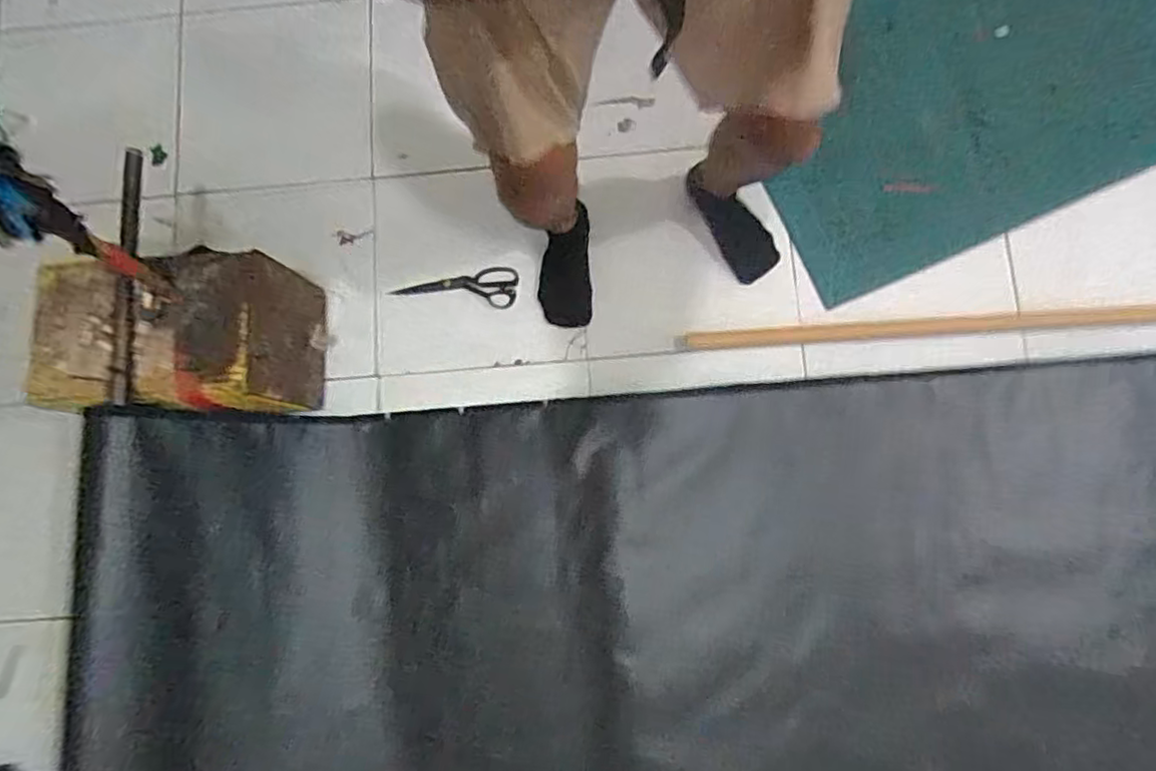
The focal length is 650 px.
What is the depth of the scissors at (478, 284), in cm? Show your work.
Opposite edges: (391, 291), (516, 290)
Physical span across the line of sight ≈ 24.3 cm
Span in pixels = sqrt((516 - 391)^2 + (291 - 290)^2) = 125 px
Distance = focal length * physical span / span in pixels = 650 * 24.3 / 125 = 126.4 cm
